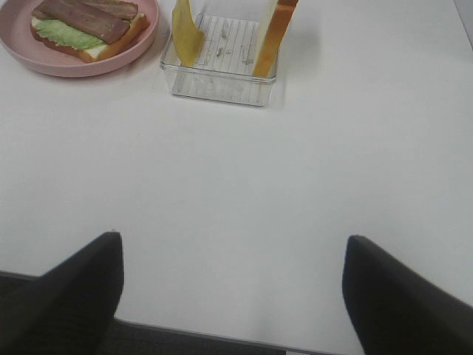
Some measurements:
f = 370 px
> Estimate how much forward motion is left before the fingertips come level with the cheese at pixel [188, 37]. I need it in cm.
39.7 centimeters
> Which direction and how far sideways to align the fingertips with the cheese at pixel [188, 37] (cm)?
5.4 centimeters to the left
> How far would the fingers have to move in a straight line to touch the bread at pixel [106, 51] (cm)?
41.0 centimeters
